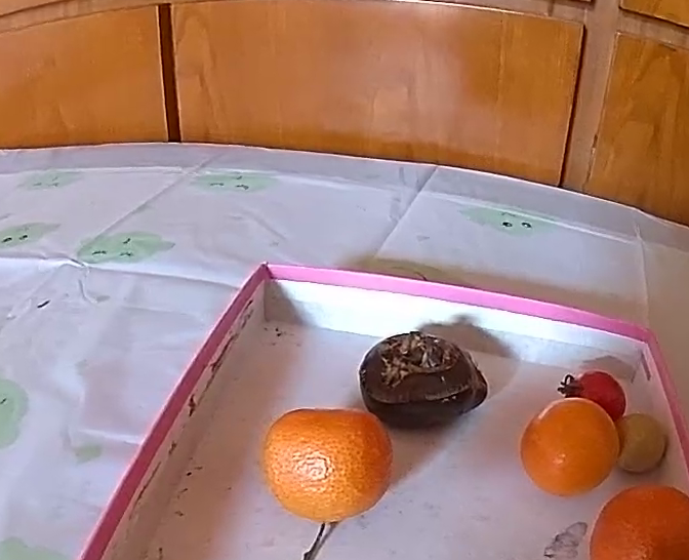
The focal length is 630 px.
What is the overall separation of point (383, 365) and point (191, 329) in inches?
4.41

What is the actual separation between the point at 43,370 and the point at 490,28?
0.414m

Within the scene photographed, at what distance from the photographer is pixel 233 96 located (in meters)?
0.581

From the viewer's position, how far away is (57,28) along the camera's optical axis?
0.594 metres

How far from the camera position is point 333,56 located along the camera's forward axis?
1.757 feet

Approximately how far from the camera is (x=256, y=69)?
0.561 metres

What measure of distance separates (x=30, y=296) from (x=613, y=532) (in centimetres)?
33.1

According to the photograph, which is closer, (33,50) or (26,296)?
(26,296)

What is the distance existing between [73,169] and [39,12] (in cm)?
21.4

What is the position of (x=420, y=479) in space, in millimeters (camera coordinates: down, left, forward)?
(71, -28, 217)

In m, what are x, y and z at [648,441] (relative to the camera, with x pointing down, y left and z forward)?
(0.056, -0.117, 0.216)

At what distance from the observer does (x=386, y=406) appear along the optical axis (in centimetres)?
23.2

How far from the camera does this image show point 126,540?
0.570 ft

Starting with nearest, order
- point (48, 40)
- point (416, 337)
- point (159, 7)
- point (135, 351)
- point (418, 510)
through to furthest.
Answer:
point (418, 510) < point (416, 337) < point (135, 351) < point (159, 7) < point (48, 40)

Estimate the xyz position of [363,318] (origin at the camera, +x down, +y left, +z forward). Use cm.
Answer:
(1.8, -0.9, 29.5)

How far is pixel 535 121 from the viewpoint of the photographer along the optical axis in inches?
20.01

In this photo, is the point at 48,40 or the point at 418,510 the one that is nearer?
the point at 418,510

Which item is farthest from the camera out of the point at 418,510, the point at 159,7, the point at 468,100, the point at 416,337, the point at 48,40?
the point at 48,40

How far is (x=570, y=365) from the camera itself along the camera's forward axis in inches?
11.07

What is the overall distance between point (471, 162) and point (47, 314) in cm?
36.8

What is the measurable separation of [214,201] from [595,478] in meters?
0.332

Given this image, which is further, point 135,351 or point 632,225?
point 632,225

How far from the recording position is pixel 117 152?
1.922ft
